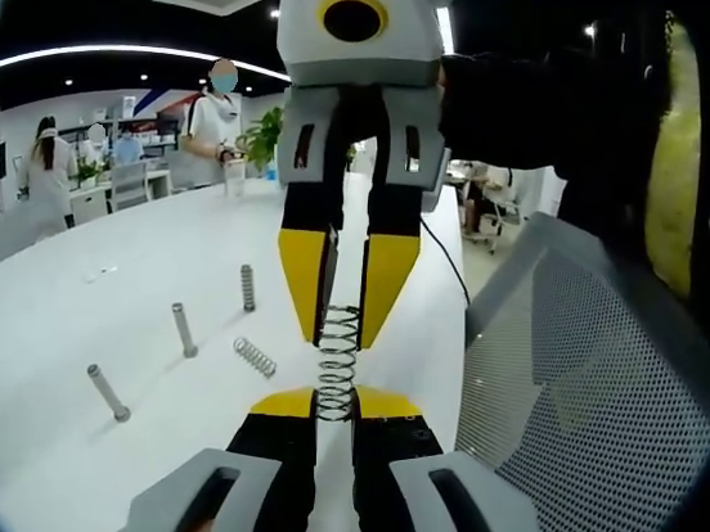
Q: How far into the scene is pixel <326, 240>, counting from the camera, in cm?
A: 11.1 cm
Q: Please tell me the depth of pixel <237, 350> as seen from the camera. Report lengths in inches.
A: 9.7 in
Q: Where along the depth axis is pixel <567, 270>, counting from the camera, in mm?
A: 213 mm
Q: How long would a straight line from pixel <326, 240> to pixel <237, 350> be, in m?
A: 0.197 m
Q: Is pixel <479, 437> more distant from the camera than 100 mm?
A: yes
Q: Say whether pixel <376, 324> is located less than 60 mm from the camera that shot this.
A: no
